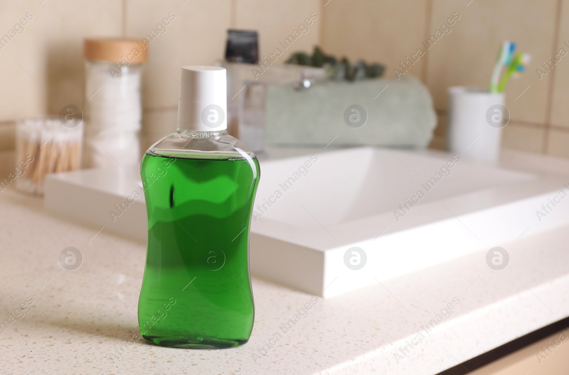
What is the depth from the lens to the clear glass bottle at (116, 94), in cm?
180.5
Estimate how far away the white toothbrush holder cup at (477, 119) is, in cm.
193.8
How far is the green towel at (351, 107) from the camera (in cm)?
193.9
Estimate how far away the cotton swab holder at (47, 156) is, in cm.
176.4
